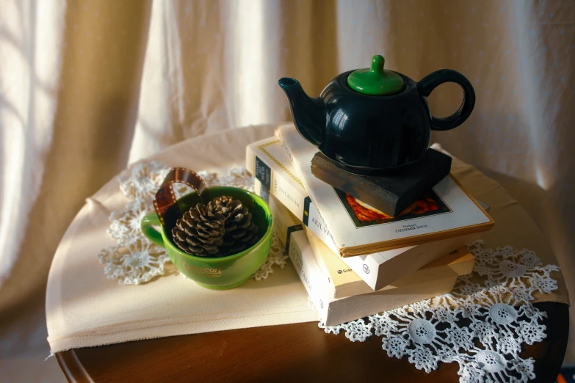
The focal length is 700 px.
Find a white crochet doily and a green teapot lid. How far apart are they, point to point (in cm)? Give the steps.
White crochet doily: pixel (402, 330), depth ≈ 78.6 cm
Green teapot lid: pixel (375, 79), depth ≈ 74.8 cm
Difference across the image ≈ 27.8 cm
Depth difference = 78.6 − 74.8 = 3.8 cm
Total distance = √(difference across the image² + depth difference²) = √(27.8² + 3.8²) = 28.1 cm
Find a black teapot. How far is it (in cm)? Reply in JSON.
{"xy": [374, 117], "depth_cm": 72.9}
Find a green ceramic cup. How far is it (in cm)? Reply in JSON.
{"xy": [220, 265], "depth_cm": 77.0}
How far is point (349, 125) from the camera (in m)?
0.739
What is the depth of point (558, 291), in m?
0.835
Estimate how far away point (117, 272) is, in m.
0.844
